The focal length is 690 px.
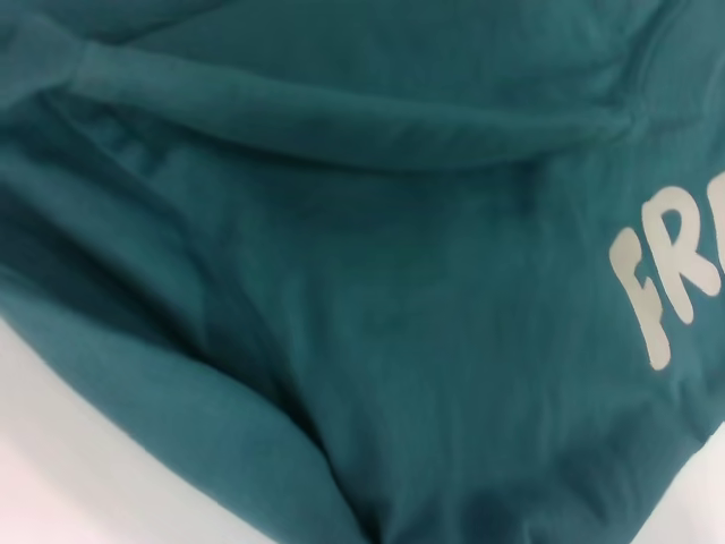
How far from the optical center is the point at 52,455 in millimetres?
169
